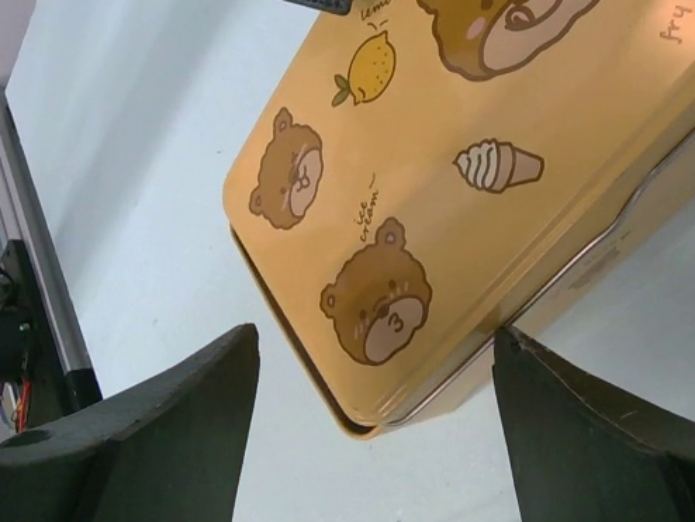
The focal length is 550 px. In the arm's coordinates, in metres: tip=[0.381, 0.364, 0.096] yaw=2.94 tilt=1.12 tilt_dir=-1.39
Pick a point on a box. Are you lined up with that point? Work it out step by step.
Box: at (467, 142)
Where the gripper would land if it went straight down: (403, 335)
Error right in the picture ≈ 0.022 m
Error up in the picture ≈ 0.052 m
Picture right, in the arm's axes = (cos(yaw), sin(yaw)) = (cos(2.94), sin(2.94)) = (-0.980, 0.200)
Picture up, in the arm's axes = (-sin(yaw), cos(yaw)) = (-0.200, -0.980)
Move = error right × picture right + error up × picture up = 0.022 × (-0.980, 0.200) + 0.052 × (-0.200, -0.980) = (-0.032, -0.047) m
Goal = tip + move = (0.381, 0.364) + (-0.032, -0.047) = (0.349, 0.317) m
Length of the move = √((-0.032)² + (-0.047)²) = 0.057 m
Lined up (within 0.02 m)? 0.057 ≥ 0.02, so no
